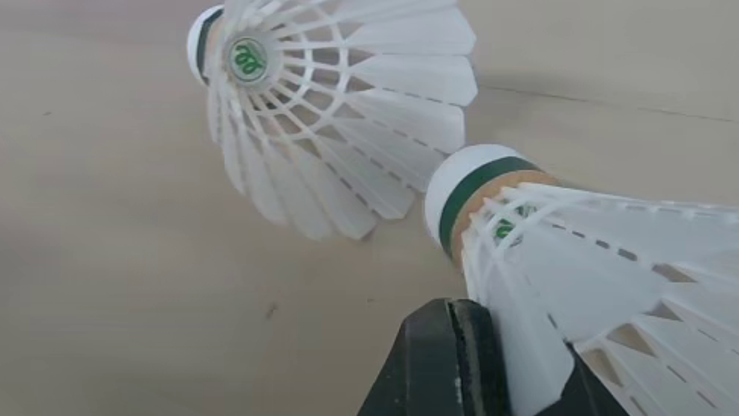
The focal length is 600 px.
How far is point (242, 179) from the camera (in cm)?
14.2
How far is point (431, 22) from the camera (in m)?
0.152
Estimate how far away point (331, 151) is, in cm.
14.5
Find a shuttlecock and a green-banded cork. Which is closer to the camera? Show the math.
Shuttlecock: at (333, 64), depth ≈ 15.2 cm
Green-banded cork: at (474, 176), depth ≈ 12.2 cm
Comparison: 12.2 < 15.2
Closer to the camera: green-banded cork
